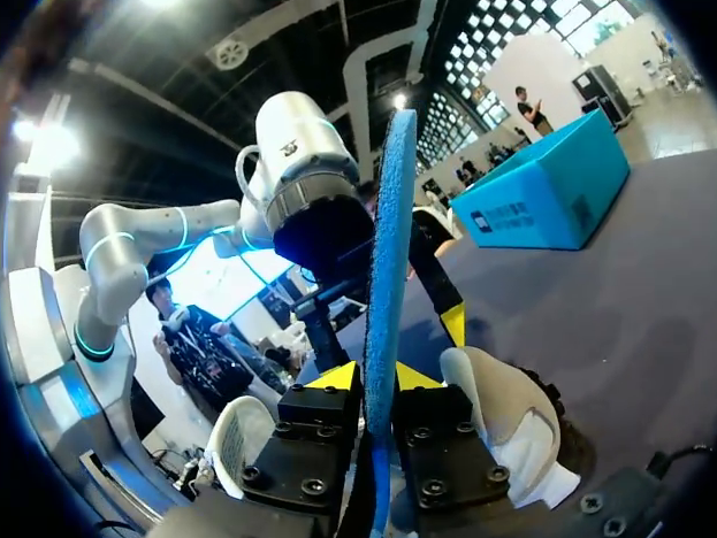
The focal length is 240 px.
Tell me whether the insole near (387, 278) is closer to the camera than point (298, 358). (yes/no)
yes
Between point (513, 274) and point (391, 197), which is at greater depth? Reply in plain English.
It's point (513, 274).
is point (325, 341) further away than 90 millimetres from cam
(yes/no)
yes
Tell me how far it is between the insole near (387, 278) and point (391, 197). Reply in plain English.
Around 23 millimetres.
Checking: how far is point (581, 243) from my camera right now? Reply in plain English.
230 millimetres or so.
